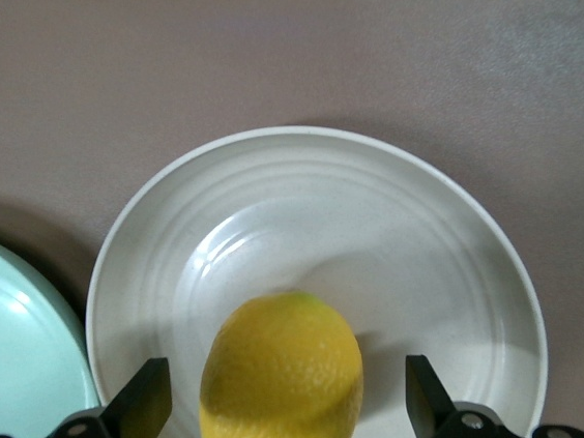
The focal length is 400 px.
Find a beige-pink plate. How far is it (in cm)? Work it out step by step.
Location: (396, 235)
Endpoints: (89, 294), (535, 294)
Size in the image = 535 - 89 = 446 px
Real size ≈ 18.9 cm
Depth = focal length · real size / size in the image = 400 · 18.9 / 446 = 17.0 cm
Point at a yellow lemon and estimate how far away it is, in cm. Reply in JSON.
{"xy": [283, 381], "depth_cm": 13.1}
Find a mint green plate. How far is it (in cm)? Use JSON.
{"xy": [23, 350], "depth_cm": 21.9}
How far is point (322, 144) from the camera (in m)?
0.161
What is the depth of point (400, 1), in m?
0.166
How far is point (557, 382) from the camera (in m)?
0.179
